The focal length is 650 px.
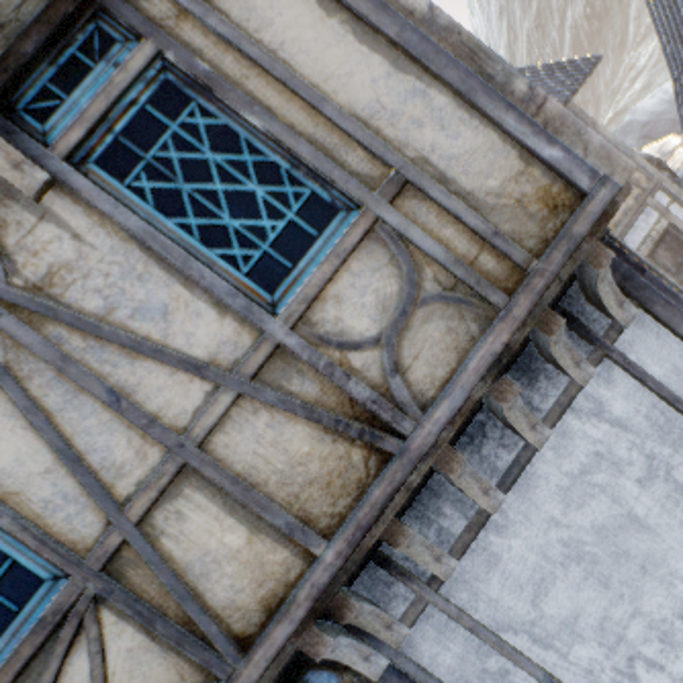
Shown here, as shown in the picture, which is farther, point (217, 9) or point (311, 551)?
point (217, 9)

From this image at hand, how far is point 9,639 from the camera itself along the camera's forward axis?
135 inches

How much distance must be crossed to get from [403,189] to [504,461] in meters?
1.75

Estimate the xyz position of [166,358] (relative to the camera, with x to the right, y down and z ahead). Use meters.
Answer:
(-0.88, 0.12, 3.66)

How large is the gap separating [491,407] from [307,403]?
114cm

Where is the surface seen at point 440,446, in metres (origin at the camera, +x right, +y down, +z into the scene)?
(0.57, 0.60, 3.62)

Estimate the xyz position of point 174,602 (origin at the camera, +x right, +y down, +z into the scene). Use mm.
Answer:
(-847, 1363, 3414)

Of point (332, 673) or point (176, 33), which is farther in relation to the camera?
point (176, 33)

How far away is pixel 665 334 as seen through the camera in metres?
4.17

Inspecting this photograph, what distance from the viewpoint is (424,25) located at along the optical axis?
13.6ft

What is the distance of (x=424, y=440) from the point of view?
3.48 m

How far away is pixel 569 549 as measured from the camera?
154 inches

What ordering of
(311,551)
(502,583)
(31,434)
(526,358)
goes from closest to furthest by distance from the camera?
(311,551) → (31,434) → (502,583) → (526,358)

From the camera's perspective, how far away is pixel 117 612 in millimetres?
3419

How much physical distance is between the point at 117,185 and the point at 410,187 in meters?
1.55

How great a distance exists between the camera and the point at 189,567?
345 cm

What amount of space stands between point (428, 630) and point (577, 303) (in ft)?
7.69

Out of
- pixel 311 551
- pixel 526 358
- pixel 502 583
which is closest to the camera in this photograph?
pixel 311 551

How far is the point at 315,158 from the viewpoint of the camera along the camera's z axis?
3.85 meters

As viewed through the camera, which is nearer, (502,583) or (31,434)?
(31,434)

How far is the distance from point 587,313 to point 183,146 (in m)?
2.60

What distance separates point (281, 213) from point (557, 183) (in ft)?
5.15

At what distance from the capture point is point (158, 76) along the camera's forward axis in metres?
4.03
